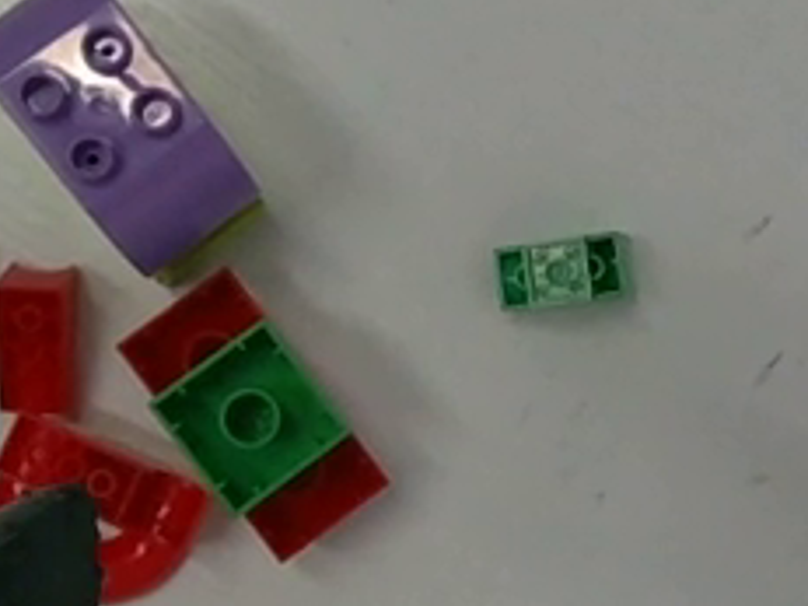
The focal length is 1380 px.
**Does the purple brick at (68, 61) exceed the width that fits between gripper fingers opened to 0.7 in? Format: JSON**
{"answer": true}

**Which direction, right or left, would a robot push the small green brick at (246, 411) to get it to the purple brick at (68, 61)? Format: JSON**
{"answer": "left"}

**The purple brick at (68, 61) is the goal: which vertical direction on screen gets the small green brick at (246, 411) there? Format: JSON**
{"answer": "up"}

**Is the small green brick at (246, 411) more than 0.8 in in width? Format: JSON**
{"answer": true}

